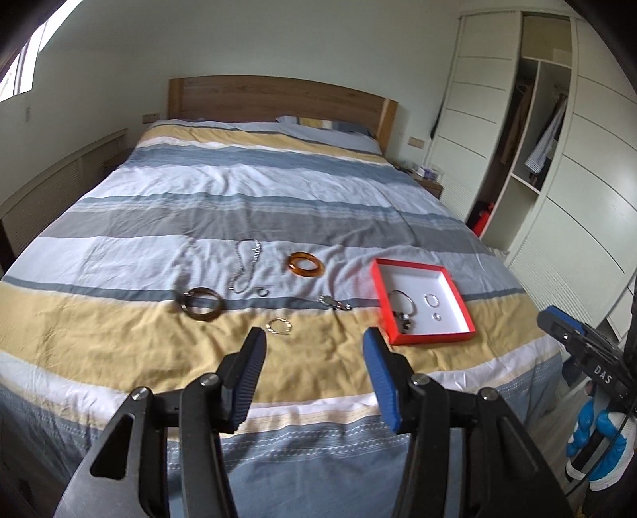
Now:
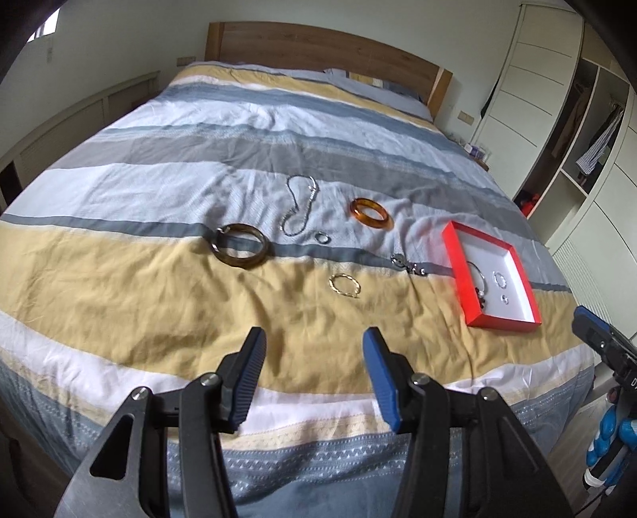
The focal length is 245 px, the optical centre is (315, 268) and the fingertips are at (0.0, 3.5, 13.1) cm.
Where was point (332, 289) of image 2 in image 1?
[268, 330]
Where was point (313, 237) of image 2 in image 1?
[255, 292]
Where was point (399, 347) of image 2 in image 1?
[319, 368]
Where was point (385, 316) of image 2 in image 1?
[310, 346]
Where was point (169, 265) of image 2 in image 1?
[153, 323]
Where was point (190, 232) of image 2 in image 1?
[165, 296]
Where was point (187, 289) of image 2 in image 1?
[167, 338]
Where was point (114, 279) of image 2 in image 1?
[115, 334]
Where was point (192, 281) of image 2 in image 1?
[170, 333]
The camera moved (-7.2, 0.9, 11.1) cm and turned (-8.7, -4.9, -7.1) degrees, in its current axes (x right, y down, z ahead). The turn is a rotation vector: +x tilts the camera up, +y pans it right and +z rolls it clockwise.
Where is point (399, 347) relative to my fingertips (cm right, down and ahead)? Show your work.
Match in image 1: (319, 368)
Lens distortion: too large to triangulate
Depth ~ 25.3 cm
Right of the camera ~ 9.5 cm
Down from the camera ~ 8.9 cm
From the fingertips = (right, down, depth) - fingertips = (9.5, 8.9, 25.3) - (0.0, 3.5, 13.1) = (9.5, 5.4, 12.2) cm
Between the fingers? no
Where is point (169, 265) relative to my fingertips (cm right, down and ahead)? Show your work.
Match in image 1: (153, 323)
Lens distortion: too large to triangulate
Depth ~ 25.4 cm
Right of the camera ~ -17.4 cm
Down from the camera ~ -0.3 cm
From the fingertips = (right, down, depth) - fingertips = (-17.4, -0.3, 25.4) - (0.0, 3.5, 13.1) = (-17.4, -3.8, 12.3) cm
Between the fingers? no
